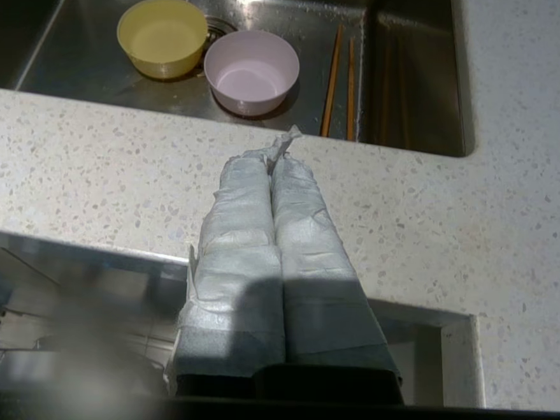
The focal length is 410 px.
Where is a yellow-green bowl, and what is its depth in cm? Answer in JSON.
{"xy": [162, 36], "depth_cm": 56.8}
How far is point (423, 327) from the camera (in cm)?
26.2
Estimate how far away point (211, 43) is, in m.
0.58
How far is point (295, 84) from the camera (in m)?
0.55
